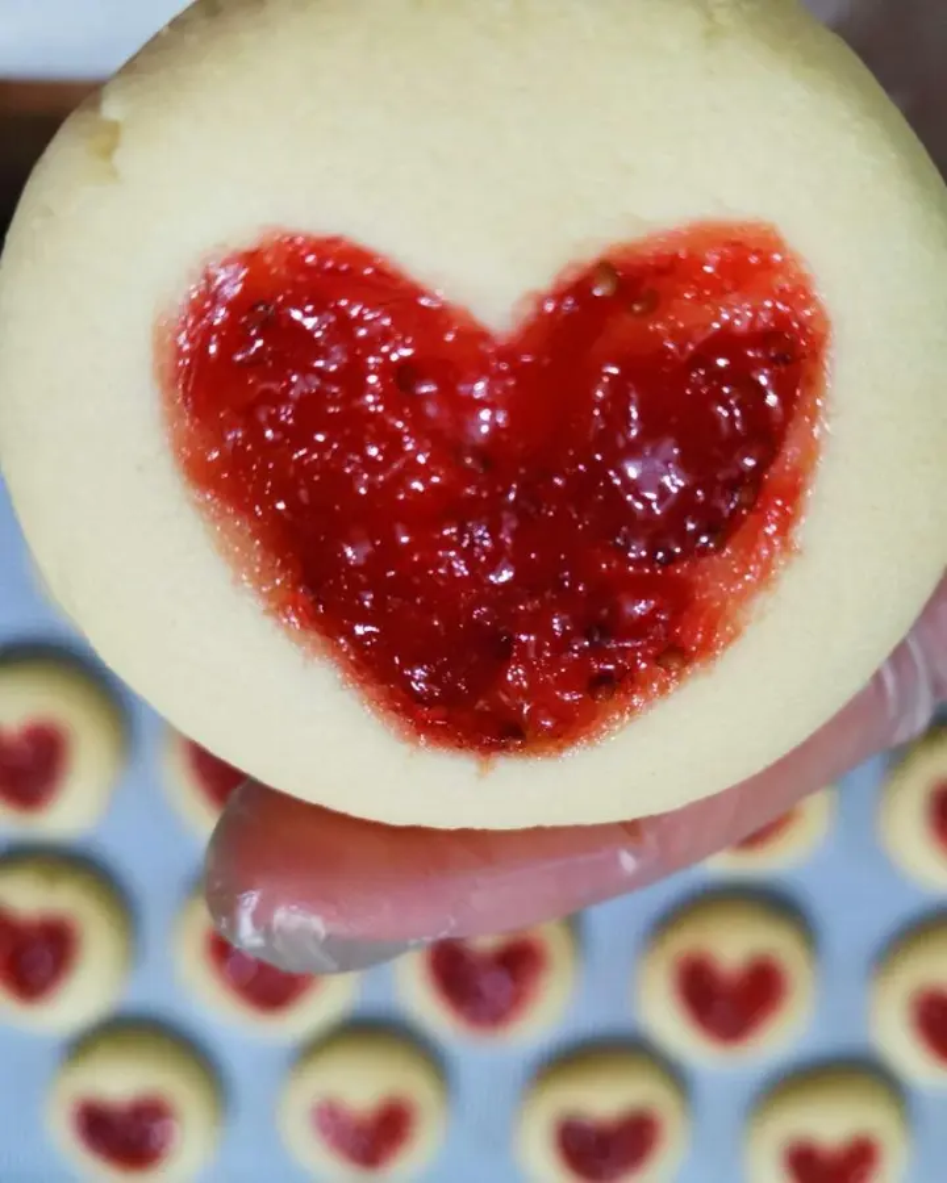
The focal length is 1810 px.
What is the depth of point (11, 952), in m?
0.549
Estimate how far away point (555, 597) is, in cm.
37.6
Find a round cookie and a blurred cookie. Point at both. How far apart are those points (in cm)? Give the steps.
Round cookie: pixel (255, 982), depth ~ 54.7 cm
Blurred cookie: pixel (493, 982), depth ~ 54.9 cm
Difference across the image ~ 7.2 cm
Depth difference = 54.9 - 54.7 = 0.2 cm
Distance = sqrt(difference across the image**2 + depth difference**2) = sqrt(7.2**2 + 0.2**2) = 7.2 cm
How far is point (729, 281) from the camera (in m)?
0.362
